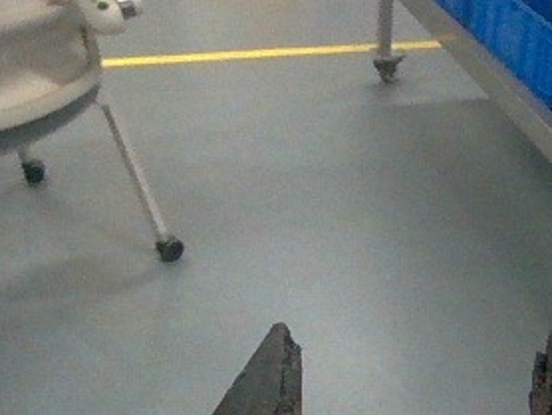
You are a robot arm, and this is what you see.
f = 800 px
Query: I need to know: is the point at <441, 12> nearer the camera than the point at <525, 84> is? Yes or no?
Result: no
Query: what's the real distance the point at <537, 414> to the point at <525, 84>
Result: 1.61 meters
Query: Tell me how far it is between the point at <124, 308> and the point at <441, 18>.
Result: They're about 1.02 meters apart.
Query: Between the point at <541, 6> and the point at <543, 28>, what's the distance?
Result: Just about 0.42 meters.
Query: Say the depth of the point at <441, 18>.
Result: Looks like 1.94 meters.
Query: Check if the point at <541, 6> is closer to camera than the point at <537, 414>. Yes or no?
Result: no
